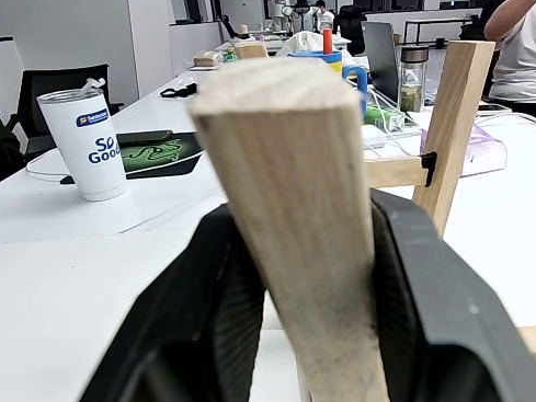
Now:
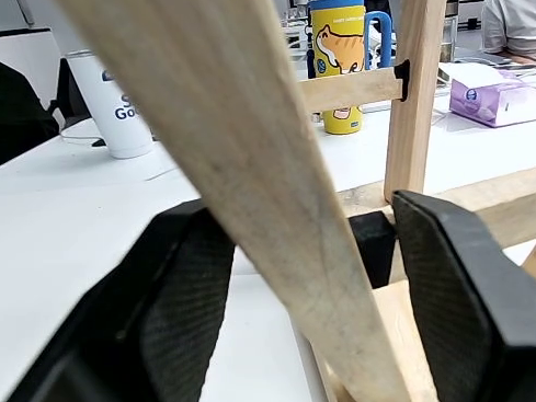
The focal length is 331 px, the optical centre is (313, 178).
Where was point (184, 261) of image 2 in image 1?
on the gripper
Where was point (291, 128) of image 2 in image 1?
moved
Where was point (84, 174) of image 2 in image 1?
[54, 222]
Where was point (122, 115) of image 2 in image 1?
[95, 159]
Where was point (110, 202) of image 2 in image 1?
[82, 258]
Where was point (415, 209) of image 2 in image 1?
on the gripper
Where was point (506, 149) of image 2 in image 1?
[472, 202]
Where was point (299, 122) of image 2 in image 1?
moved
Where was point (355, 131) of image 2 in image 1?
hidden
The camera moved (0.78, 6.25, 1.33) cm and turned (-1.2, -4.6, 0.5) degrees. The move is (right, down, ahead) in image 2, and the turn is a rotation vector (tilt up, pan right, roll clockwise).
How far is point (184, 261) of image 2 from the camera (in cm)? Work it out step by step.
In image 1: it moves with the camera, so can't triangulate
Estimated depth ≈ 6.6 cm
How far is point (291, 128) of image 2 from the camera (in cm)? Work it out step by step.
In image 1: it moved, so can't triangulate
Estimated depth ≈ 5.8 cm
